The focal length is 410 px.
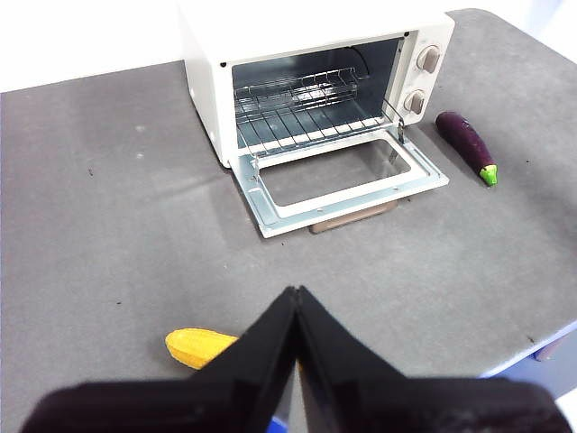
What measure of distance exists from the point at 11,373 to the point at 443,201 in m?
0.600

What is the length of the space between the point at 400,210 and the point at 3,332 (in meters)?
0.534

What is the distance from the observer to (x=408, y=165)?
0.622 m

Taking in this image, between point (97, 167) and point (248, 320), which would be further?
point (97, 167)

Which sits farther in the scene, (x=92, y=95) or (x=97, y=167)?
(x=92, y=95)

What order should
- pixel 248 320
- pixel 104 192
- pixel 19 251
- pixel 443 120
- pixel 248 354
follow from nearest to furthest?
1. pixel 248 354
2. pixel 248 320
3. pixel 19 251
4. pixel 104 192
5. pixel 443 120

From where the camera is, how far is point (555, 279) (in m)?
0.551

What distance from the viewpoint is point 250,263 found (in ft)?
1.790

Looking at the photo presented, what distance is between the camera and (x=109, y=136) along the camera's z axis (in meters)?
0.697

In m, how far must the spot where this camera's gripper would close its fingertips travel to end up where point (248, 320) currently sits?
0.386

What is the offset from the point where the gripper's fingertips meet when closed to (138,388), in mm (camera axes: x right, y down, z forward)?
(-22, -6, -67)

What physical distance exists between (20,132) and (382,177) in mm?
610

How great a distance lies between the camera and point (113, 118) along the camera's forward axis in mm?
728

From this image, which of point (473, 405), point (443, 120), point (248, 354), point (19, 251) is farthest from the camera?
point (443, 120)

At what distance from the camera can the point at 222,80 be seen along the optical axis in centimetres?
50.9

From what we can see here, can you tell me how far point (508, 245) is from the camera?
0.584 m

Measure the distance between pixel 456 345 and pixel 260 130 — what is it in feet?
1.408

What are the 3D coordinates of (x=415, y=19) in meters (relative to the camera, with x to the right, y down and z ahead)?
(0.165, -0.271, 0.565)

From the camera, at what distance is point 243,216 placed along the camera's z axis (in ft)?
1.961

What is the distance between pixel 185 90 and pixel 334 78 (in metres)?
0.288

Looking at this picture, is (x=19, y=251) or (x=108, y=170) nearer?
(x=19, y=251)

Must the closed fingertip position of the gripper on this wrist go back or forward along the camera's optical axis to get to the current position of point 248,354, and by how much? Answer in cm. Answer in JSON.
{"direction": "back", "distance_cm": 3.6}

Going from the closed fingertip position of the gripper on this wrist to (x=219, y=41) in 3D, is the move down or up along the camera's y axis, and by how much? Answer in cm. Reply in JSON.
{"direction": "up", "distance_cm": 24.5}

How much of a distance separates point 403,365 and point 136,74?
2.377 ft

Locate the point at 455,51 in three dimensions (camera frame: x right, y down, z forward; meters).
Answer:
(0.364, -0.374, 0.933)

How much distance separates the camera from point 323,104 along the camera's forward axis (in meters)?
0.734

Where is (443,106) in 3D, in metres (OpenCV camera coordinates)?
(0.285, -0.212, 0.793)
